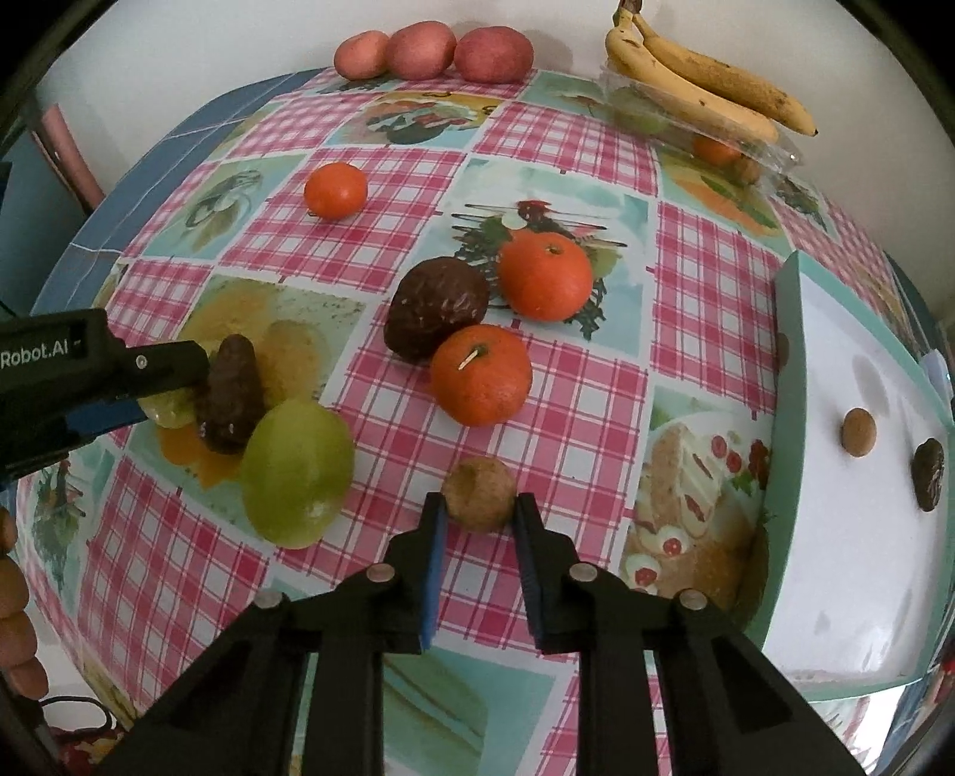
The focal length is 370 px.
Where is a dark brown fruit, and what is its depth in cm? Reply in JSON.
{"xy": [435, 307], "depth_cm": 12.6}
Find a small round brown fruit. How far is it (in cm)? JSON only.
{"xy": [480, 498], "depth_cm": 10.8}
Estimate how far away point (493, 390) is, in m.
0.116
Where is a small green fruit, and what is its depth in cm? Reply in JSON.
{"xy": [170, 409], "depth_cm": 11.2}
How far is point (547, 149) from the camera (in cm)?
19.5
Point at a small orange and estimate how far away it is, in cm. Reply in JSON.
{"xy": [335, 190], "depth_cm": 15.6}
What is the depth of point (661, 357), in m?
0.147
